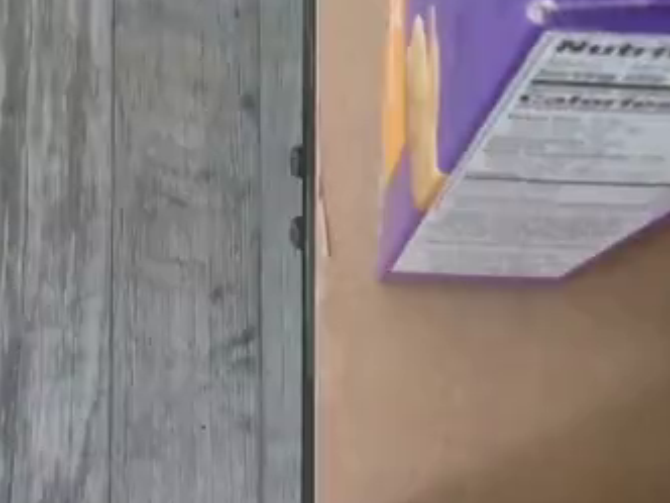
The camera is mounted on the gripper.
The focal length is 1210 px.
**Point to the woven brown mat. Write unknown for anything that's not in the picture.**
unknown

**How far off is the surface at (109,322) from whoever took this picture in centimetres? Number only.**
38

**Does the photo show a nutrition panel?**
yes

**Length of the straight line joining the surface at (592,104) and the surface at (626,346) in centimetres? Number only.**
18

